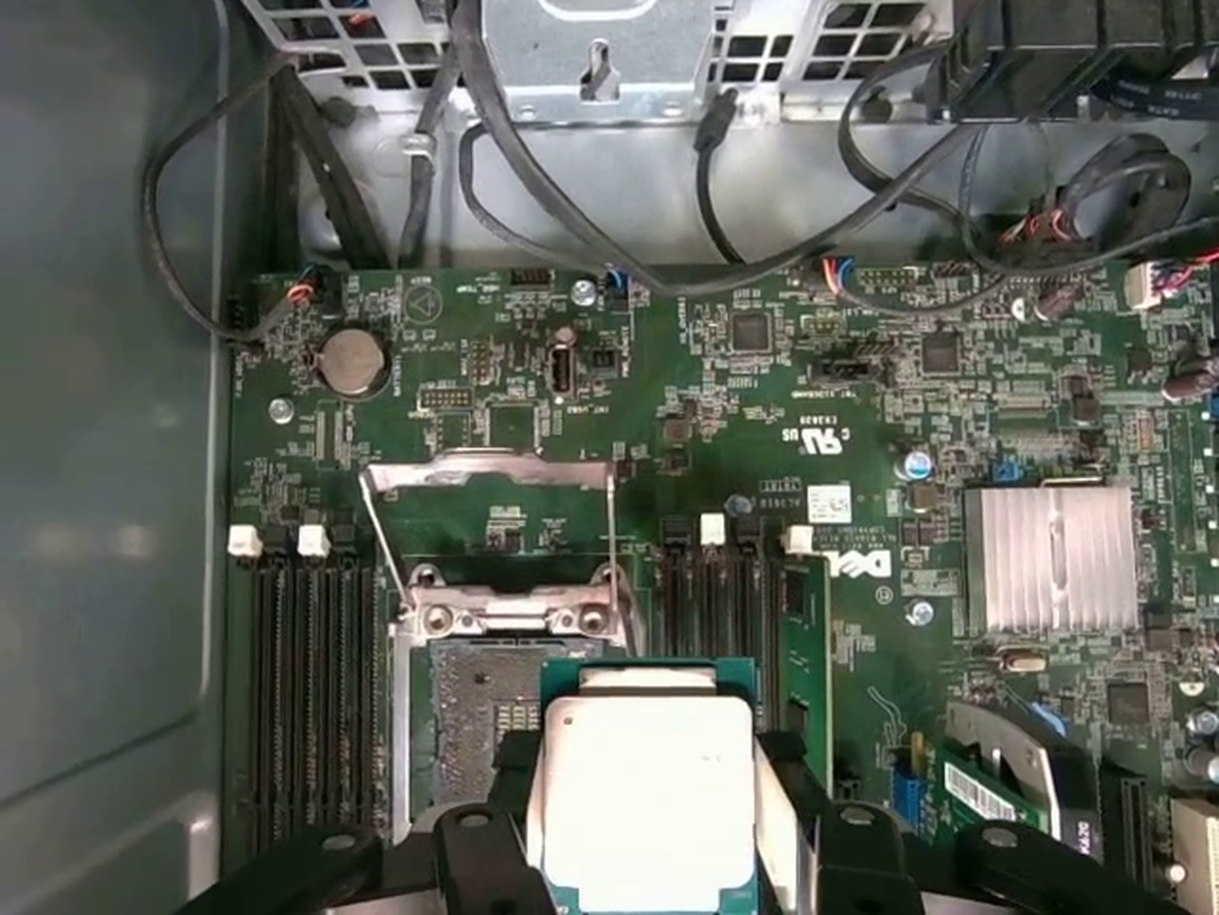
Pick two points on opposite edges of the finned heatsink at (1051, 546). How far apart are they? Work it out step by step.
Real span ≈ 4.1 cm
Opposite edges: (1050, 488), (1054, 631)
Span in pixels = √((1054 - 1050)² + (631 - 488)²) = 143 px
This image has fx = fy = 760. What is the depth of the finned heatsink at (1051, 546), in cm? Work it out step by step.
Distance = focal length · real span / span in pixels = 760 · 4.1 / 143 = 21.8 cm
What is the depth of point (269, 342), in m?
0.24
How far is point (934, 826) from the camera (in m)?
0.20
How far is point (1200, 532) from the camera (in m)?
0.23
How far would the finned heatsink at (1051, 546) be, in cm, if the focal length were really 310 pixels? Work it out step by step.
Distance = focal length · real span / span in pixels = 310 · 4.1 / 143 = 8.9 cm
